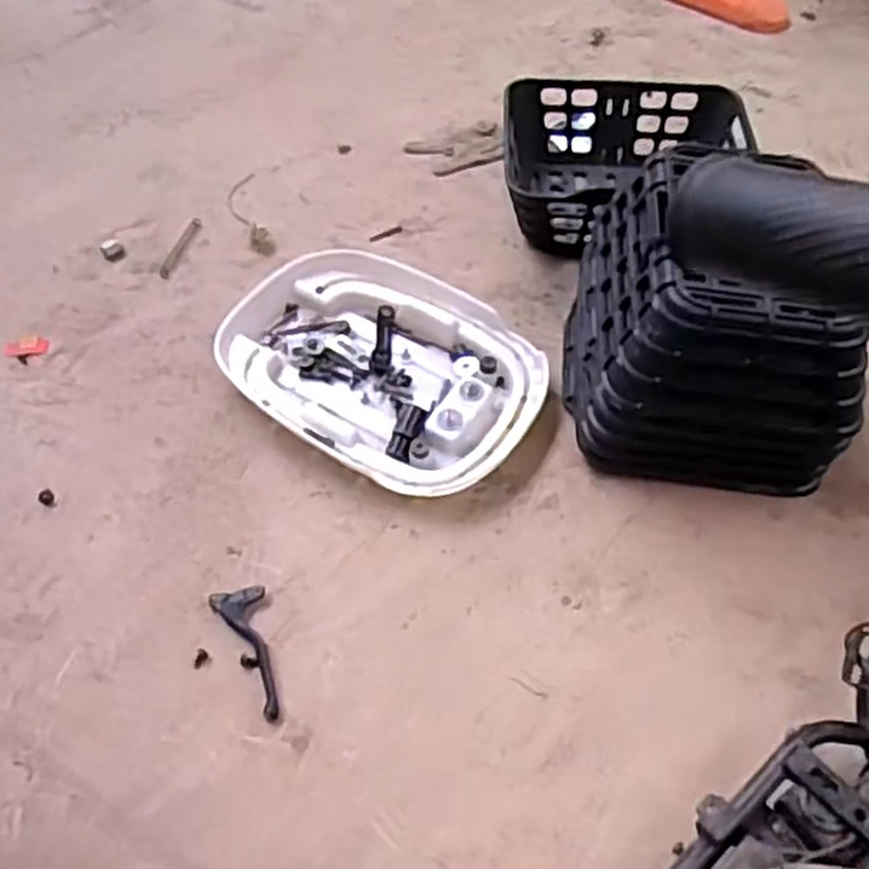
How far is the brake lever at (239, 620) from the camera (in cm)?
80.2
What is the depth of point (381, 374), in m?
0.982
